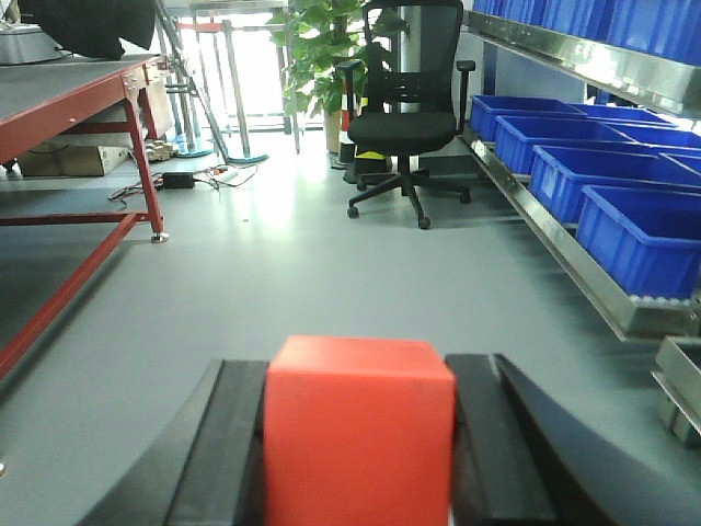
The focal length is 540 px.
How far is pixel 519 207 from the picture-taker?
2.023 meters

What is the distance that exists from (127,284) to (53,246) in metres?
0.650

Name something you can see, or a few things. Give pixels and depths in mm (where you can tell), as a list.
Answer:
- red-framed work table (77, 92): 1874 mm
- black mesh-backed office chair (411, 115)

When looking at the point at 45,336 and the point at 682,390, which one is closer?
the point at 682,390

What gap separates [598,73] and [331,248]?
51.68 inches

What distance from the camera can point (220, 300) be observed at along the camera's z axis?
2.069 metres

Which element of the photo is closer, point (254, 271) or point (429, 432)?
point (429, 432)

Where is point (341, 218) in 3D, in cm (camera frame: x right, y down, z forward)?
(-4.7, -12.8, 270.0)

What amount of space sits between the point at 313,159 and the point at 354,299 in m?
1.778

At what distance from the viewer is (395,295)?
203.1 cm

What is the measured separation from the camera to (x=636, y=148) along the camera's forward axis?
2.057 metres

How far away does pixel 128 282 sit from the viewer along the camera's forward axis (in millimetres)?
2245

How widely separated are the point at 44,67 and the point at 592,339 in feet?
8.211

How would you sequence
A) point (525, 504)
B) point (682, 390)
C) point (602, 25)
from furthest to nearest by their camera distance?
1. point (602, 25)
2. point (682, 390)
3. point (525, 504)

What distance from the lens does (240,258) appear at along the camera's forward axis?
2.376 m

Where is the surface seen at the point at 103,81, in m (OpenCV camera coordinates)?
(-0.935, -0.616, 2.076)

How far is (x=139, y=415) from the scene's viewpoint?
1535mm

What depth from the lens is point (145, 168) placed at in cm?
246.3
